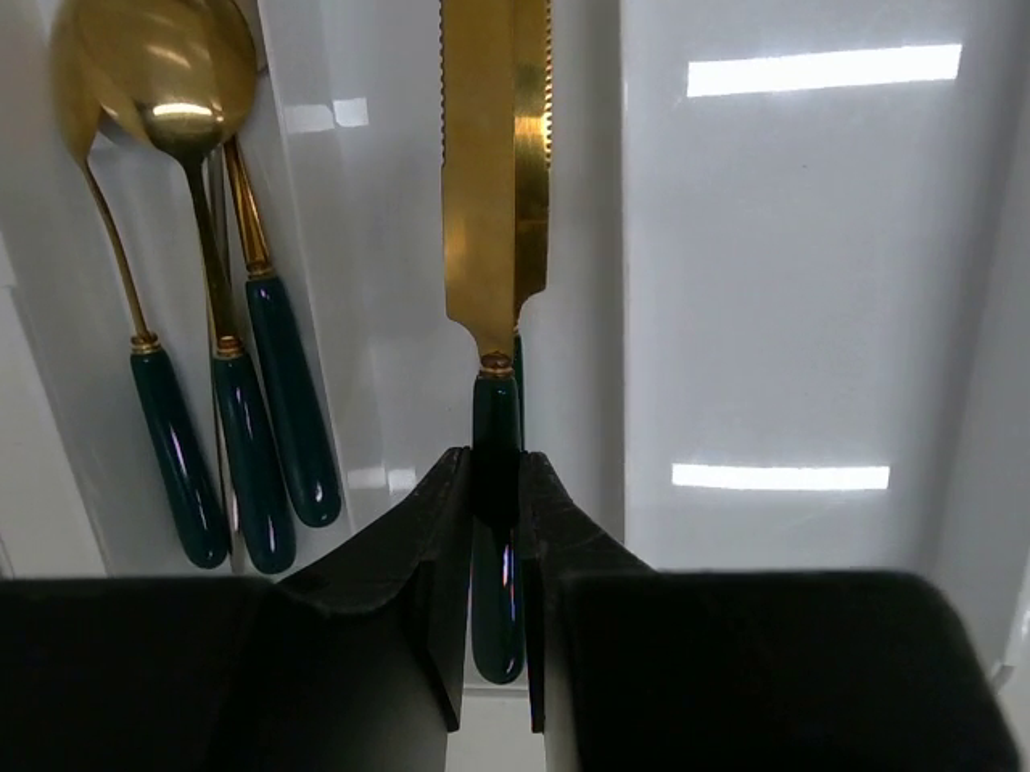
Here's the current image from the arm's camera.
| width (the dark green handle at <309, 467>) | 1.4 centimeters |
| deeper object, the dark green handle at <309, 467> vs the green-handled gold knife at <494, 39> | The dark green handle |
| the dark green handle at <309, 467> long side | 7.9 centimeters |
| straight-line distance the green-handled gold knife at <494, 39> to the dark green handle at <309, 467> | 13.2 centimeters |
